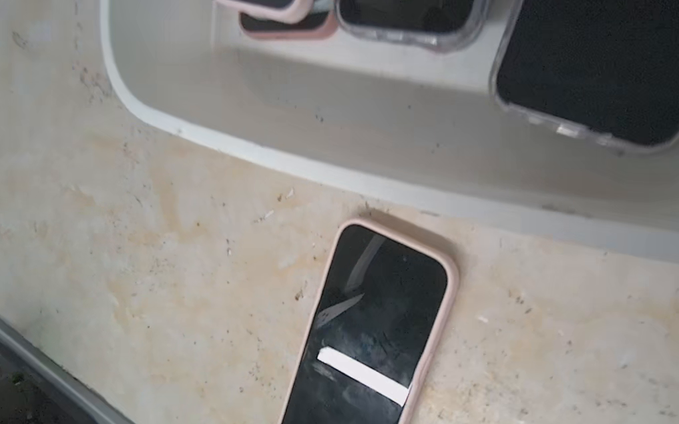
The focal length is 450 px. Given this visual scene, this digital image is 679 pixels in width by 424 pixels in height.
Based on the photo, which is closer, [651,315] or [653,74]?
[653,74]

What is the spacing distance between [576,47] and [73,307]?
1.414 ft

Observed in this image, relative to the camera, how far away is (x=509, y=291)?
216mm

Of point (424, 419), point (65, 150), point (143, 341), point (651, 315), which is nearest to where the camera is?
point (651, 315)

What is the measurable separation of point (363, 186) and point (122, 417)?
1.076ft

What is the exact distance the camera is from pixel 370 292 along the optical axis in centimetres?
24.9

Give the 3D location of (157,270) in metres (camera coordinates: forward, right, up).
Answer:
(0.355, -0.140, -0.043)

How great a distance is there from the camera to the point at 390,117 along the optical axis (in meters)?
0.249

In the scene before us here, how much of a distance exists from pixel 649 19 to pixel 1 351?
22.37 inches

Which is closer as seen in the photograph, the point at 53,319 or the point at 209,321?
the point at 209,321

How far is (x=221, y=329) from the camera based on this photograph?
32.0 cm

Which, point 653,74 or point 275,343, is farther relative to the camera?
point 275,343

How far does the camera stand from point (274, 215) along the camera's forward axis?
0.295 metres

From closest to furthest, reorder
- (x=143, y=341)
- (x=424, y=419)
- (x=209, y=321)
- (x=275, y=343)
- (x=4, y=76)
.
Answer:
1. (x=424, y=419)
2. (x=275, y=343)
3. (x=209, y=321)
4. (x=143, y=341)
5. (x=4, y=76)

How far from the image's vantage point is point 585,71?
0.164 meters

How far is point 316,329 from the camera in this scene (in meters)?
0.267

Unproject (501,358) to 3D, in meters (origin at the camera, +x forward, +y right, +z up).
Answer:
(0.218, 0.081, -0.068)

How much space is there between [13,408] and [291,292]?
0.989 ft

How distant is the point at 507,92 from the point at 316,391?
0.189 m

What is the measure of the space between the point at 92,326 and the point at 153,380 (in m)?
0.086

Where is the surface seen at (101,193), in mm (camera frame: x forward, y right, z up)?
(391, -199, 14)

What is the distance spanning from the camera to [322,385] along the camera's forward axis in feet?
0.872

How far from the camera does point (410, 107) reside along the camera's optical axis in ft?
0.797
